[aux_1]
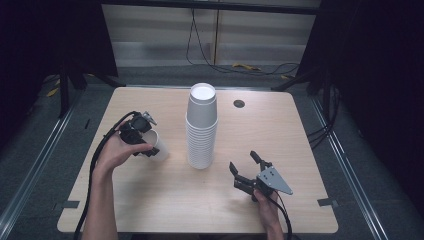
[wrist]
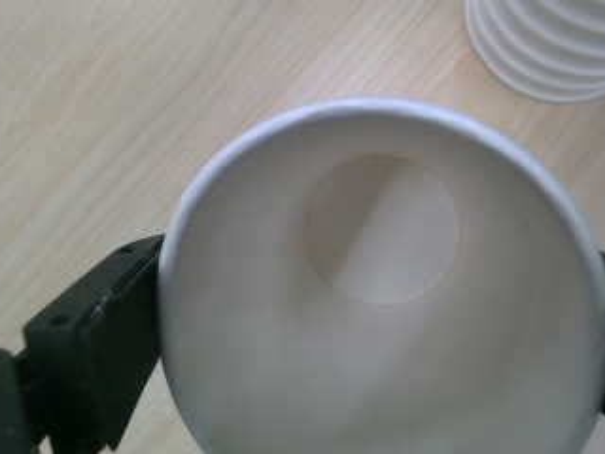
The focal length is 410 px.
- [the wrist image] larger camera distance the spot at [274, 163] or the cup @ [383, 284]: cup @ [383, 284]
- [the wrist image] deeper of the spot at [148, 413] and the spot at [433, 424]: spot at [148, 413]
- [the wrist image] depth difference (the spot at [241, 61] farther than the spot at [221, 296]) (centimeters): 10.6
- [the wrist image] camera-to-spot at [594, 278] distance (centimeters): 6.8
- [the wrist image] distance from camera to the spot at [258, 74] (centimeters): 19.8
